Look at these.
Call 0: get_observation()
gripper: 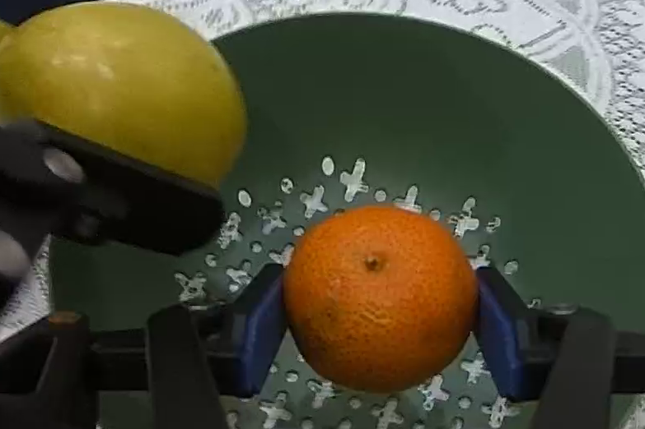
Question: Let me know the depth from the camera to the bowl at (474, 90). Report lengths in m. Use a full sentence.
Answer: The distance from the camera to the bowl at (474, 90) is 0.251 m.

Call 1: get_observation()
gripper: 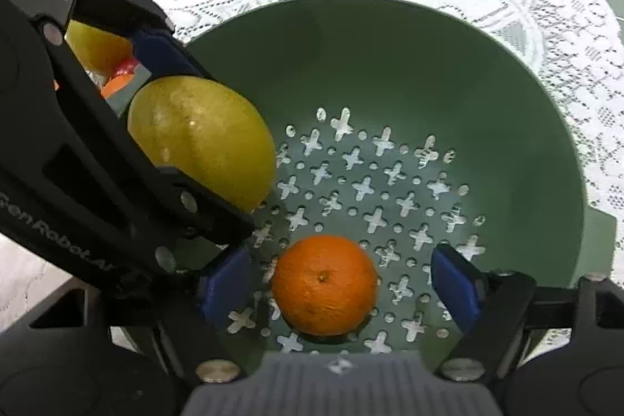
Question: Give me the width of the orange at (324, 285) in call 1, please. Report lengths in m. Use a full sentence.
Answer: The span of the orange at (324, 285) in call 1 from edge to edge is 0.046 m.

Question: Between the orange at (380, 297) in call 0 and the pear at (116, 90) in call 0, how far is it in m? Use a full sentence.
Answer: The orange at (380, 297) in call 0 lies at a distance from the pear at (116, 90) in call 0 of about 0.069 m.

